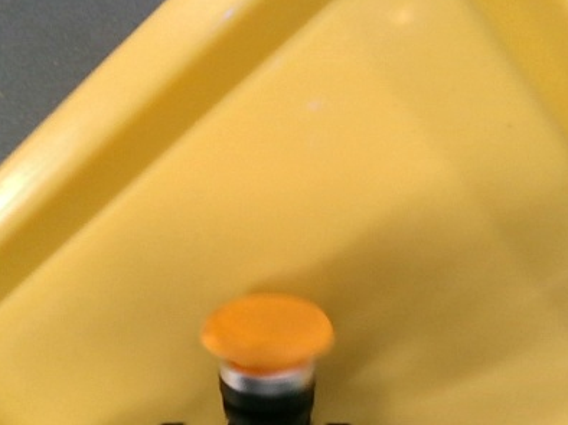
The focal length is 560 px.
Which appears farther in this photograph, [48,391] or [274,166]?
[48,391]

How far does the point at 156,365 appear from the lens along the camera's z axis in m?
0.190

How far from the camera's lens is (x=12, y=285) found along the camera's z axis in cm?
18.2

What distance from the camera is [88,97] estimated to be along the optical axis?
14.2 centimetres

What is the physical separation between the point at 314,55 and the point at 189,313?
0.299 ft

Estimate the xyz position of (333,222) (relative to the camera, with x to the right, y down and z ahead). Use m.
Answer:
(0.016, 0.003, 0.176)

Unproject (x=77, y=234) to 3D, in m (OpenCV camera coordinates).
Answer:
(-0.067, 0.007, 0.180)

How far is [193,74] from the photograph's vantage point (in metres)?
0.145

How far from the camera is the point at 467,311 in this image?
18.0 centimetres

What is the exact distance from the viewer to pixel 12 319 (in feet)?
0.620

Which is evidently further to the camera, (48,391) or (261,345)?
(48,391)

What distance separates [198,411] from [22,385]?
0.064 metres

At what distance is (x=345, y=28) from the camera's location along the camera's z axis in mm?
163

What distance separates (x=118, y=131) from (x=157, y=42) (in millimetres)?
24

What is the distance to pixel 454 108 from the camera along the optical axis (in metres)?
0.167

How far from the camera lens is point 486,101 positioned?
0.166 m

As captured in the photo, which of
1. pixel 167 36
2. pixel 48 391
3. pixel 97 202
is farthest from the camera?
pixel 48 391

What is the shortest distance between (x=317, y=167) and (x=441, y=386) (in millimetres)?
86

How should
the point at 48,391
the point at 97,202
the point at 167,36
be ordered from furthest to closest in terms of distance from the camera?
1. the point at 48,391
2. the point at 97,202
3. the point at 167,36

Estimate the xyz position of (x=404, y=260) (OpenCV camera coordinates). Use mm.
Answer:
(38, 15, 178)

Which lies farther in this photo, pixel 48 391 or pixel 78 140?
pixel 48 391

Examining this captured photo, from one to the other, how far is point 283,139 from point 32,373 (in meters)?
0.122

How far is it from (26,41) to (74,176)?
0.172ft
